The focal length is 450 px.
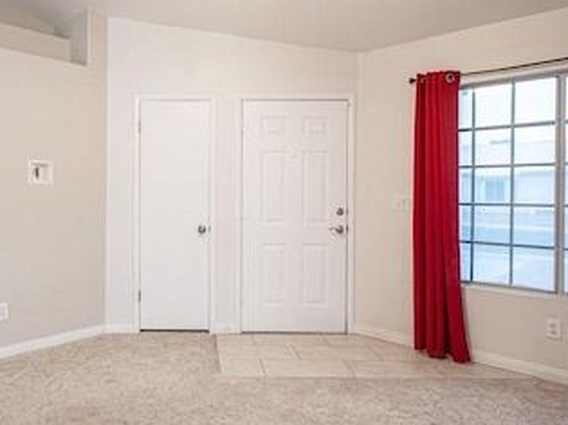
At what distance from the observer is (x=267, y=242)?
4.12 m

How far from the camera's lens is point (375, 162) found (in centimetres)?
416

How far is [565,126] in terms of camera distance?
3556 millimetres

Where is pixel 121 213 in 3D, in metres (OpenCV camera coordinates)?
(-1.48, 0.01, 3.81)

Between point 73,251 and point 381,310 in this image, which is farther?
point 381,310

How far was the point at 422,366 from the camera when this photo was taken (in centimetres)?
364

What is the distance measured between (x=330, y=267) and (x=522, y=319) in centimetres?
139

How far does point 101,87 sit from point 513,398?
3.76 metres

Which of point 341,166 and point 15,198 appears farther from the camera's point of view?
point 341,166

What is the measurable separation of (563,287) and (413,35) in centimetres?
212

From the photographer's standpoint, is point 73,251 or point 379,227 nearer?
point 73,251

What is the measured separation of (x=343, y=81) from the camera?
164 inches

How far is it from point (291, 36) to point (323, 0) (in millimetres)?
681

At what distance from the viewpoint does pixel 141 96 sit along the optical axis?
379cm

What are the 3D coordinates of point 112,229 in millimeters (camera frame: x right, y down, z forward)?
(-1559, 154, 3791)

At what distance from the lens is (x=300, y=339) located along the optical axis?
4040mm

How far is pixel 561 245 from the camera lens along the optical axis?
3.60 metres

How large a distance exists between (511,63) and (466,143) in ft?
2.06

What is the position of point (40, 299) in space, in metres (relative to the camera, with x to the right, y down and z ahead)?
(-1.96, 0.71, 3.28)

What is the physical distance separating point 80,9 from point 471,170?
3.48 meters

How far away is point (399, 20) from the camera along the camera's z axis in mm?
3562
